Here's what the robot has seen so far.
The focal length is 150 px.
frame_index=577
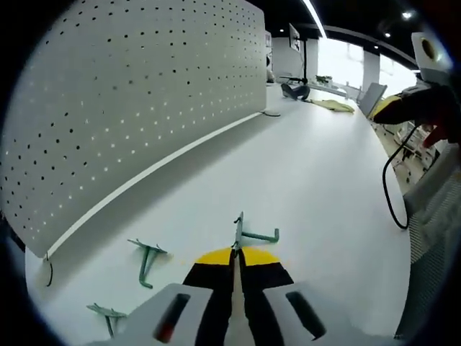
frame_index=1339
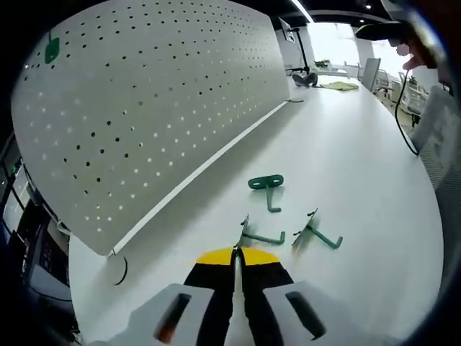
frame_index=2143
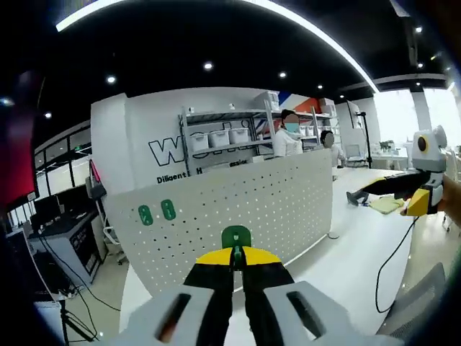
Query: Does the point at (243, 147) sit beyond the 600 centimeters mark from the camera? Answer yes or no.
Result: no
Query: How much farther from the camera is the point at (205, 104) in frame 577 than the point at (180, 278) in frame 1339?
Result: 14.8 centimeters
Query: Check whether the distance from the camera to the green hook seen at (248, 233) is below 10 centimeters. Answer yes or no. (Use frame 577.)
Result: no
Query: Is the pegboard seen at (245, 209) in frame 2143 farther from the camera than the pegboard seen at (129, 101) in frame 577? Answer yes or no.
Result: yes
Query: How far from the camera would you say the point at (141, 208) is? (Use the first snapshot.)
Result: roughly 17.2 centimeters
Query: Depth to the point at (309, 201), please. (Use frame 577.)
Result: roughly 17.0 centimeters
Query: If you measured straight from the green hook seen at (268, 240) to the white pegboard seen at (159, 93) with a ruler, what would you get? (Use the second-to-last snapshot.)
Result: roughly 23.2 centimeters
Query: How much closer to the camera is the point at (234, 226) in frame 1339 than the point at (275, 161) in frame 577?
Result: 7.6 centimeters
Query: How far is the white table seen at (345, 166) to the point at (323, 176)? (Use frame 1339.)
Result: roughly 4.8 centimeters
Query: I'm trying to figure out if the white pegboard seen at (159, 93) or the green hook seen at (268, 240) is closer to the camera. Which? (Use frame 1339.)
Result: the green hook
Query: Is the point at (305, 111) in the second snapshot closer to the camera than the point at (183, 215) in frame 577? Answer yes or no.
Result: no
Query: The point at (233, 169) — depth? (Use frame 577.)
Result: roughly 22.8 centimeters
